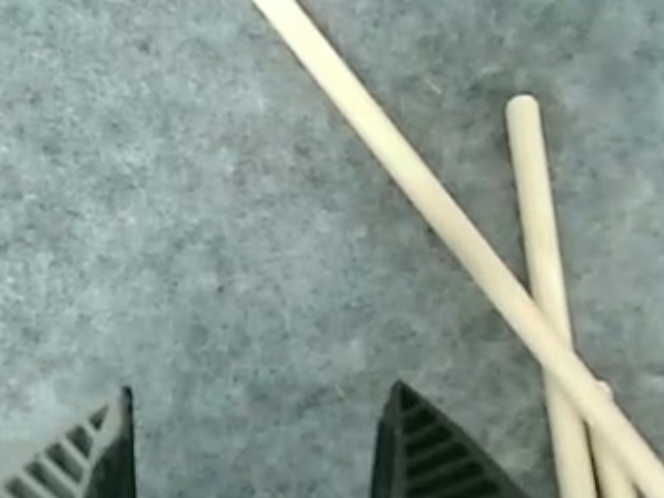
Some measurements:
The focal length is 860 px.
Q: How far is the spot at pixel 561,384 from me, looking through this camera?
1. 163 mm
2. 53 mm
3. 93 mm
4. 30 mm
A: 1.
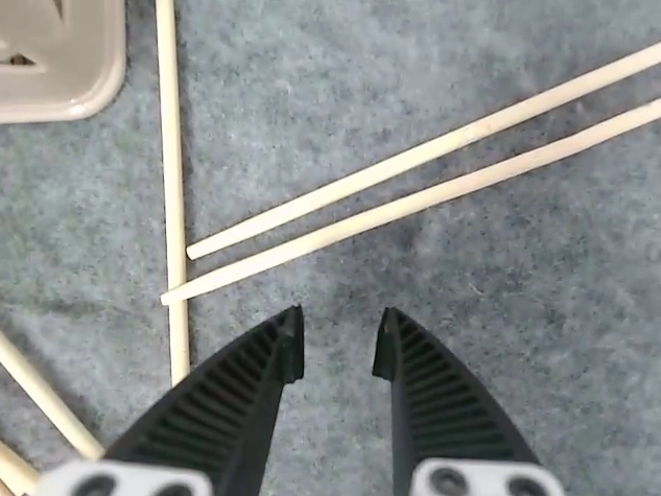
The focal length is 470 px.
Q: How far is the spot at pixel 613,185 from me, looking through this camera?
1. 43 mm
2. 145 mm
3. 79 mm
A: 2.
